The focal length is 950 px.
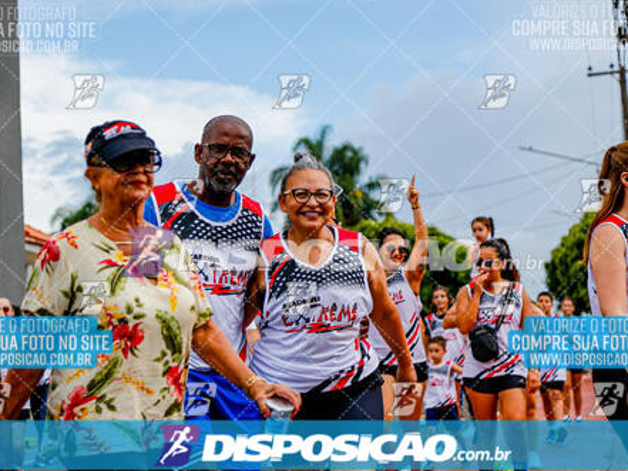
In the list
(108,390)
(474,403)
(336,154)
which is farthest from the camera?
(336,154)

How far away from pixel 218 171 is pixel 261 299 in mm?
712

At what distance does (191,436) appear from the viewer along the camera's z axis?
424 centimetres

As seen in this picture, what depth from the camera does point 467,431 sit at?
11.7 m

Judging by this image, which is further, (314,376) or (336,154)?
(336,154)

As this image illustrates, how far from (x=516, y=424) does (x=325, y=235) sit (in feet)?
10.9

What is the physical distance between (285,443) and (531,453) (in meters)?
4.35

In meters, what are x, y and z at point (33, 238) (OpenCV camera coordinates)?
(-7.82, 0.08, 26.34)

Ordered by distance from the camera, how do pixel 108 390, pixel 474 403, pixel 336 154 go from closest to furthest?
pixel 108 390, pixel 474 403, pixel 336 154

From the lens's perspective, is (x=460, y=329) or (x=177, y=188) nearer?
(x=177, y=188)

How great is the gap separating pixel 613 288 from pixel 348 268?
1321 mm

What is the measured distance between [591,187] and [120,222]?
5506 millimetres

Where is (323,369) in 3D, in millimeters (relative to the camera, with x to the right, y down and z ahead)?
(51, 686, 4858)

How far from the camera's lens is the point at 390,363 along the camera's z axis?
8079mm

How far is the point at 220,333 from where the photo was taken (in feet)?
12.8

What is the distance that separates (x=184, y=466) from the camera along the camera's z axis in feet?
13.4

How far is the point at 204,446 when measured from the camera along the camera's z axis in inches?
177

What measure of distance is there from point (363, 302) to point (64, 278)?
1.97 m

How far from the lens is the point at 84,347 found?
333cm

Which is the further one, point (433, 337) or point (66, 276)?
point (433, 337)

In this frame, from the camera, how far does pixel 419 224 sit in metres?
7.46

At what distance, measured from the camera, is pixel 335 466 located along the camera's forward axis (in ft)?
15.9

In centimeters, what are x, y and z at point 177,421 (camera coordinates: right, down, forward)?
(-51, 70, 356)
